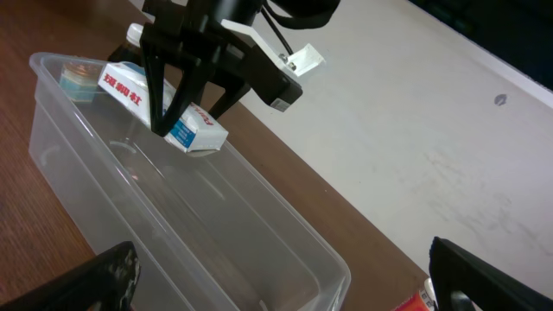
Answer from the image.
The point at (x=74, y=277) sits 2.6 inches from the camera.
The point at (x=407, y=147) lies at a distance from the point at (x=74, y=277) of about 23.6 inches.
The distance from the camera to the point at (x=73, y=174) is 9.3 inches.
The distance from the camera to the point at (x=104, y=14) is 26.0 inches.
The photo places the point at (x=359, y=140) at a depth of 24.1 inches.
